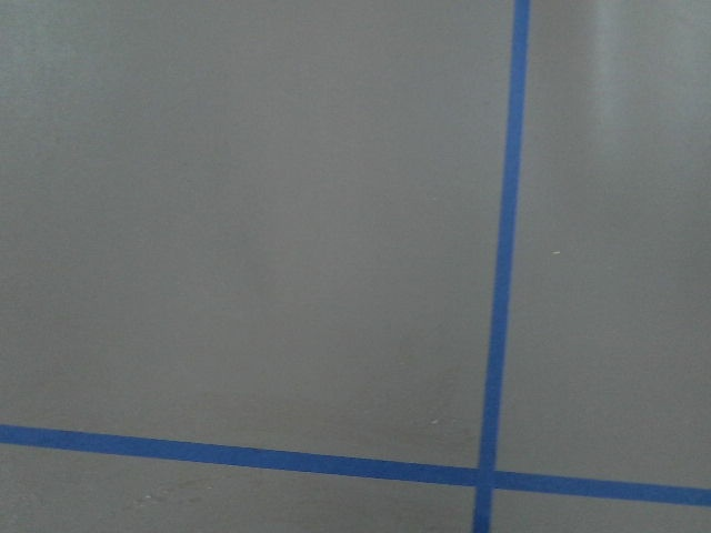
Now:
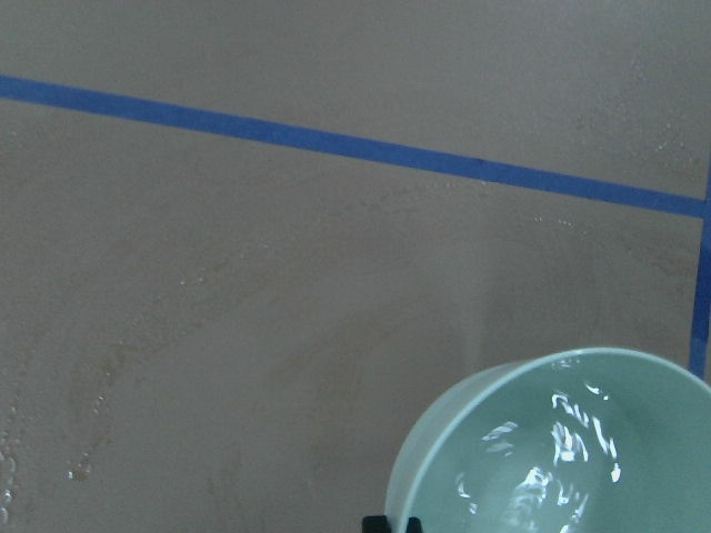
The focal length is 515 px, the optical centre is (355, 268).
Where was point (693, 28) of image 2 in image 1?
[461, 308]
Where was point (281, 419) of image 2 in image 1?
out of view
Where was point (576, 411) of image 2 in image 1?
out of view
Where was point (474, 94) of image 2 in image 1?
[253, 389]
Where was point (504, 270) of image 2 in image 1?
out of view
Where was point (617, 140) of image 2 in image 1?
[387, 419]
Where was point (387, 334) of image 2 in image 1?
out of view
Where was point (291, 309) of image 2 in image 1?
out of view
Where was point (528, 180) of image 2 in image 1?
[302, 463]
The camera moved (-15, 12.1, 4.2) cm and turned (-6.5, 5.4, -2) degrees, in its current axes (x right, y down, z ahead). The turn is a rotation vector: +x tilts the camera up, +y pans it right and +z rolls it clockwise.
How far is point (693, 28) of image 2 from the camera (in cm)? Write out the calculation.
In image 1: (461, 308)
Lens distortion: small
Corrected for the turn = (461, 308) rotated by (6.5, -5.4, 2) degrees = (411, 252)
Shift in x = 411 − 693 = -282 px
Pixels from centre = 411 − 355 = 56 px
Depth = (focal length × move right − pixels from centre × move ahead) / shift = (515 × (-15) − 56 × 4.2) / (-282) = (-7725 − 235.2) / (-282) = -7960.2 / (-282) = 28.2 cm
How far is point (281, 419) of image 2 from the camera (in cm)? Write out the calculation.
In image 1: out of view, so can't triangulate
Depth ≈ 23.7 cm
